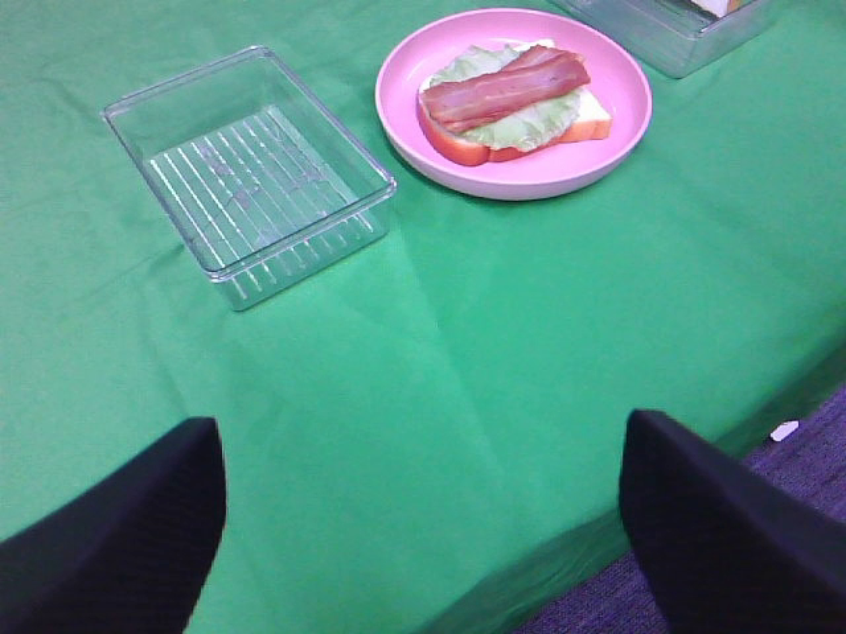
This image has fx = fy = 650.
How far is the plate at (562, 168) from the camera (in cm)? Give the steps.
Real span ≈ 20.9 cm
Edge pixels: (376, 103), (651, 103)
Apparent span = 651 − 376 = 275 px
Depth = focal length × real span ÷ apparent span = 650 × 20.9 ÷ 275 = 49.4 cm
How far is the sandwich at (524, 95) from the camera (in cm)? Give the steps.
Real span ≈ 13.6 cm
Edge pixels: (418, 120), (590, 80)
Apparent span = √((590 − 418)² + (120 − 80)²) = 177 px
Depth = focal length × real span ÷ apparent span = 650 × 13.6 ÷ 177 = 49.9 cm
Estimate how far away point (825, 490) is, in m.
1.051
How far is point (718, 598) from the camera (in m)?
0.088
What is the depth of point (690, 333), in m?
0.411
